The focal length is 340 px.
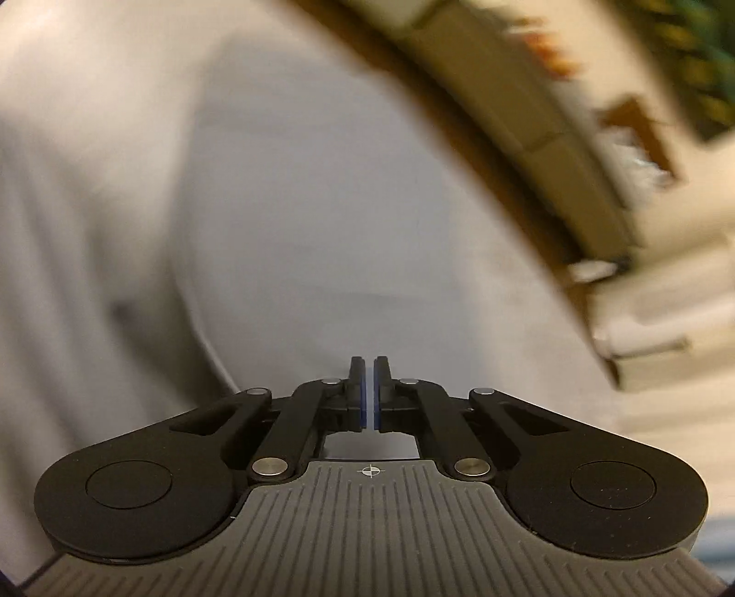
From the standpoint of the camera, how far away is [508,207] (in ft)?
3.89

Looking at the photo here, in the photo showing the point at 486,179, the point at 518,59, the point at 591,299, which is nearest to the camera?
the point at 518,59

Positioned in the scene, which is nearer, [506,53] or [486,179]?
[506,53]

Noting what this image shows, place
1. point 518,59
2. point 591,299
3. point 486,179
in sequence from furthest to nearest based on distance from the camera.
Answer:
point 591,299, point 486,179, point 518,59

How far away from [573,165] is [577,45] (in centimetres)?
54.6

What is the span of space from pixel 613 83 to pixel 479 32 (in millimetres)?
639

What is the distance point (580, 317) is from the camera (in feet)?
4.54

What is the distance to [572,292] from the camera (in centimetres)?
135.9

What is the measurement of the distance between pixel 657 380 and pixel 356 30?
2.17 metres

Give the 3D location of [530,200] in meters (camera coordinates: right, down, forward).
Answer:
(0.650, -0.408, 1.296)

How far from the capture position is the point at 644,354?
4.613 ft

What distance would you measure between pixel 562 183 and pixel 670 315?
0.86 m

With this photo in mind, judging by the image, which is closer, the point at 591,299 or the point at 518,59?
the point at 518,59

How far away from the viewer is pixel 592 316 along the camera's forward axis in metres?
1.48

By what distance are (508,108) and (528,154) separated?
181 mm

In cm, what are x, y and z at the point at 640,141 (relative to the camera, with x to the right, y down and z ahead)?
(110.3, -65.3, 100.4)

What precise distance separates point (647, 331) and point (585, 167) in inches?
35.41

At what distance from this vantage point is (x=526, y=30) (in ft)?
2.87

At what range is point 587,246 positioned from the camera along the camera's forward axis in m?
1.20

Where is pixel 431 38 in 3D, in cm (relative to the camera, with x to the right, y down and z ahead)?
(18.7, -86.5, 89.8)

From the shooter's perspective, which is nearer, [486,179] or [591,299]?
[486,179]

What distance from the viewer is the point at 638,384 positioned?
145.5 centimetres

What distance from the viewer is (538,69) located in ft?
2.75
